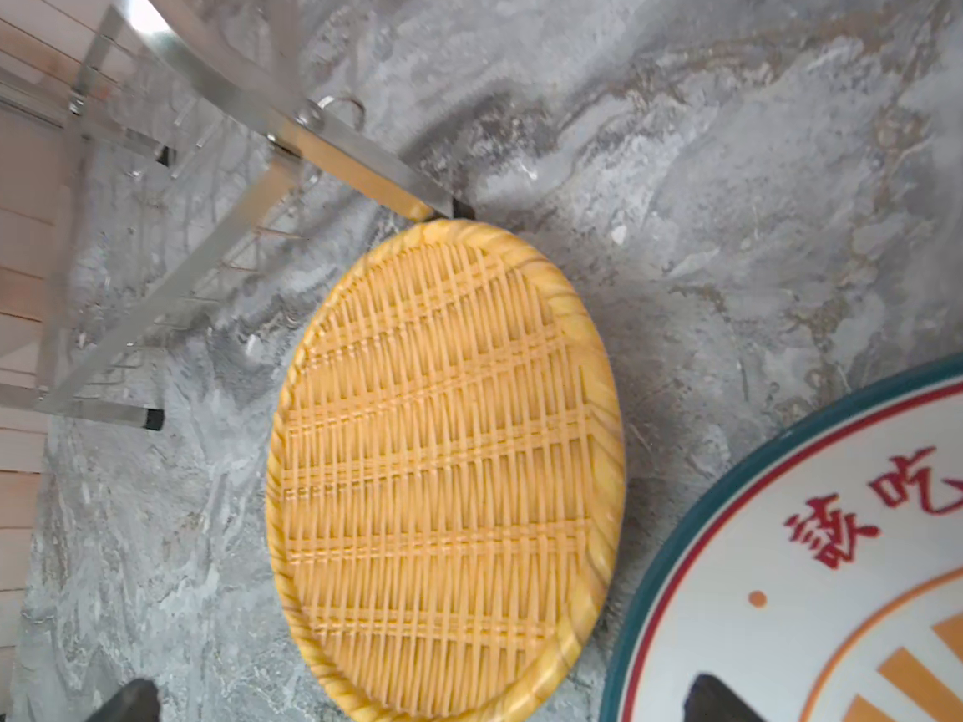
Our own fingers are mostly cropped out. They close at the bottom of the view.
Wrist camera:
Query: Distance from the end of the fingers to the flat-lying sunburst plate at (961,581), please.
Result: 5 in
